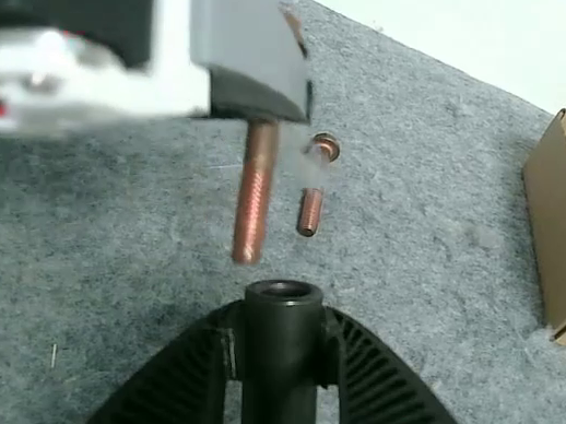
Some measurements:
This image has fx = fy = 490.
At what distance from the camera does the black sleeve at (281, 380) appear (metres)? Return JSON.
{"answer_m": 0.112}
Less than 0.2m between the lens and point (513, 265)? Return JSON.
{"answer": false}
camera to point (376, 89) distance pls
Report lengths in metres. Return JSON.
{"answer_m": 0.392}
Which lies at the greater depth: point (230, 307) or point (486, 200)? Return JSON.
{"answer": "point (486, 200)"}
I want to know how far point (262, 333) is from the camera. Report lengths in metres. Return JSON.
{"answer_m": 0.112}
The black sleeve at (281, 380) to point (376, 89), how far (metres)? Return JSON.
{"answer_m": 0.321}
